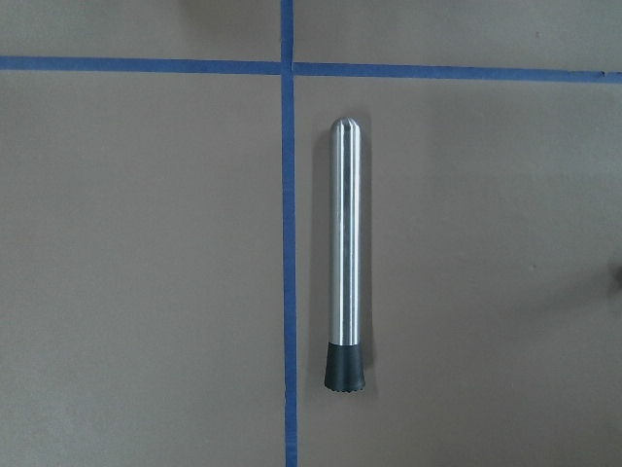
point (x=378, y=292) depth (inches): 14.5
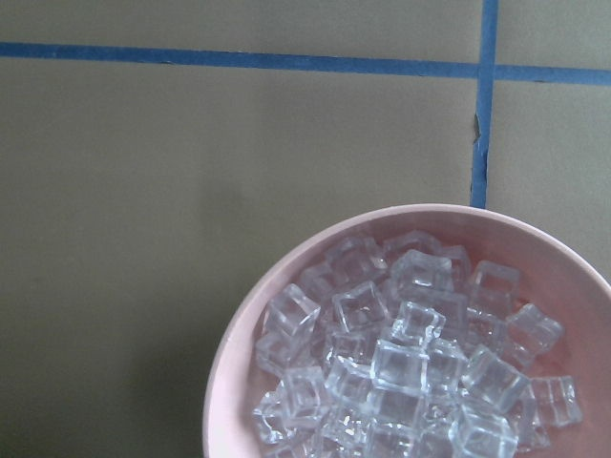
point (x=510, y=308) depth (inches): 9.4
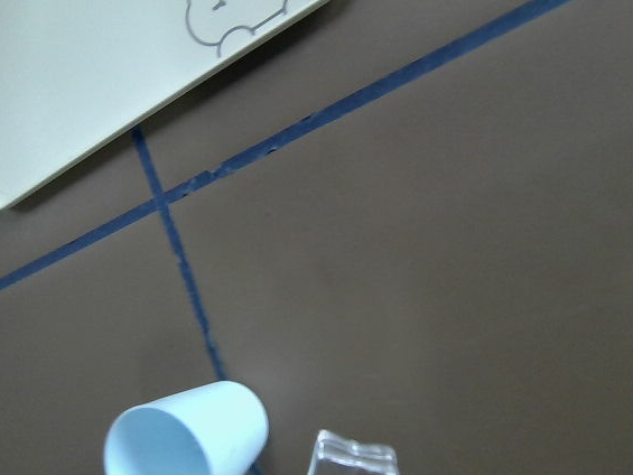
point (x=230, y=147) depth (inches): 14.0
